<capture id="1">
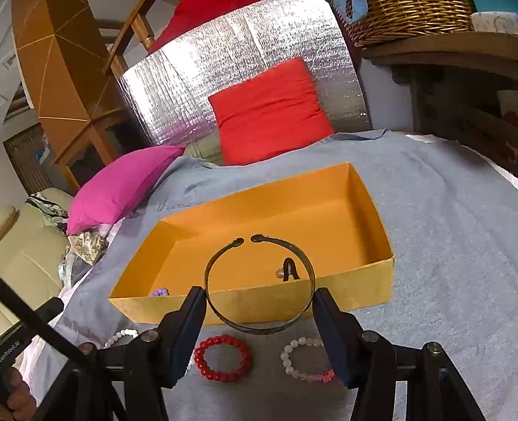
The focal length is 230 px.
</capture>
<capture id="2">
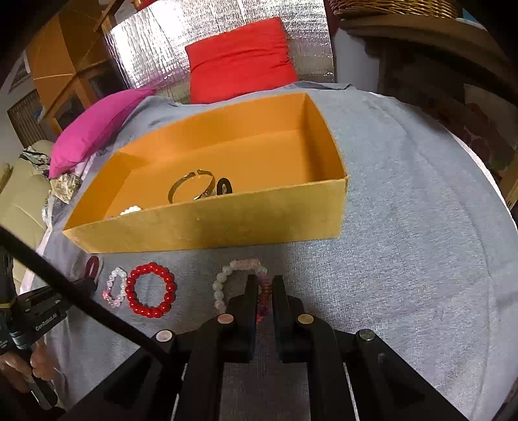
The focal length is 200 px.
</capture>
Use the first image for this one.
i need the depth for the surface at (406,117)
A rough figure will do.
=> 82cm
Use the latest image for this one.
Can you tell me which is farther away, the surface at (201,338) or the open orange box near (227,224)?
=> the open orange box near (227,224)
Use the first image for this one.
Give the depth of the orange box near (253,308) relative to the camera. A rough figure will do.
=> 21cm
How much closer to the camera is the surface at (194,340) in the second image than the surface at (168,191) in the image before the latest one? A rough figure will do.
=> 56cm
